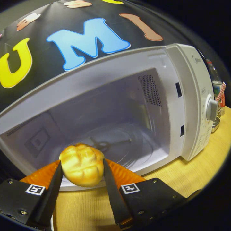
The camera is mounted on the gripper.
[request] How much farther from the camera is the surface at 136,131 than the surface at 163,160?
[reply] 4.5 in
[request] How much farther from the camera is the surface at 147,82 than the surface at 108,63?
[reply] 2.4 in
[request] How much farther from the camera is the surface at 66,49 than the surface at 84,168?
[reply] 9.1 in
[request] what is distance between the surface at 8,146 and the surface at 163,160
[reply] 11.6 in
[request] Measure how far the surface at 147,82 and the surface at 108,63 are from each other.
[reply] 3.4 in
[request] Depth estimate for the surface at 8,146, please.
[reply] 4.0 in
